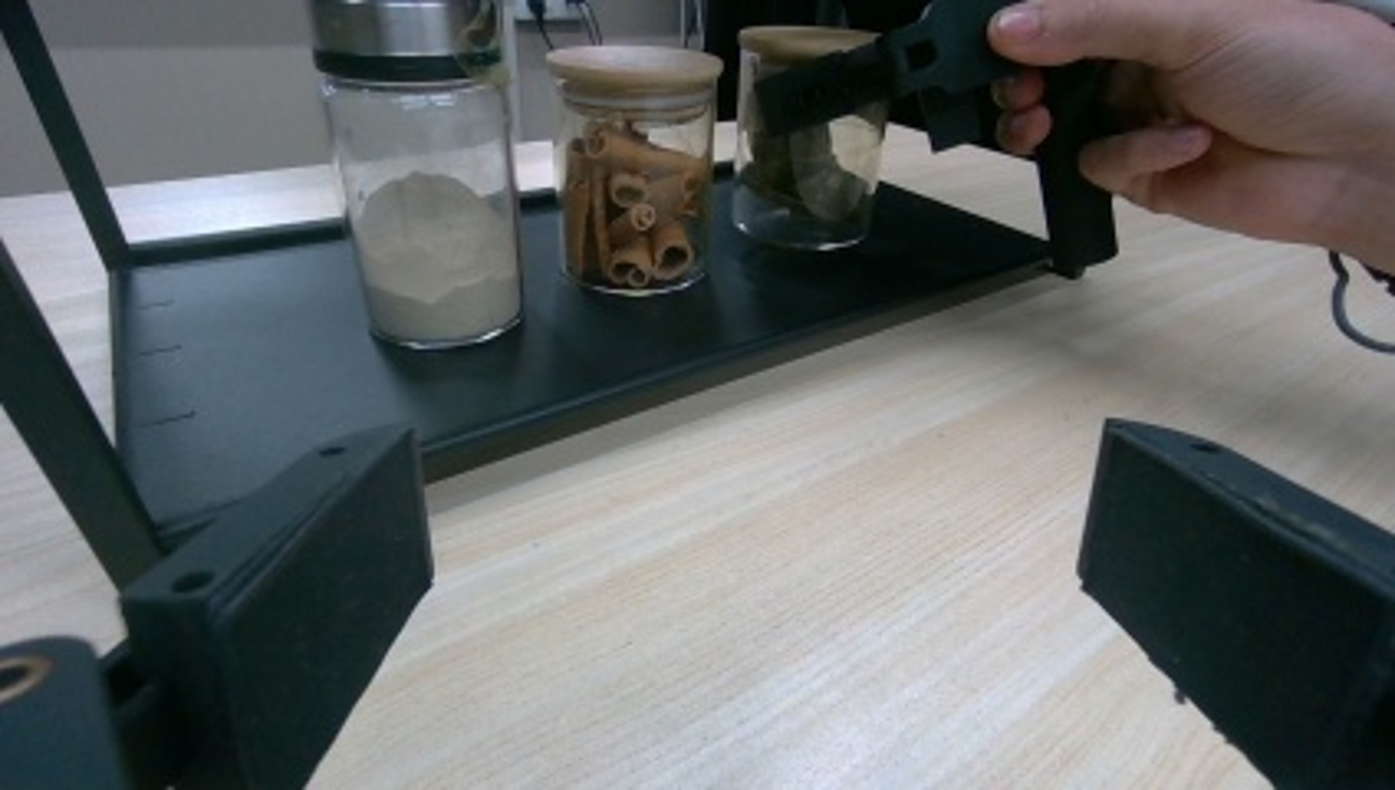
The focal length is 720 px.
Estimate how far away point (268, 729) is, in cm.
6.2
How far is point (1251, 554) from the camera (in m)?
0.068
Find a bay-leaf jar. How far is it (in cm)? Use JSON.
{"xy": [807, 139], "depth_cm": 31.9}
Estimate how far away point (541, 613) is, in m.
0.161
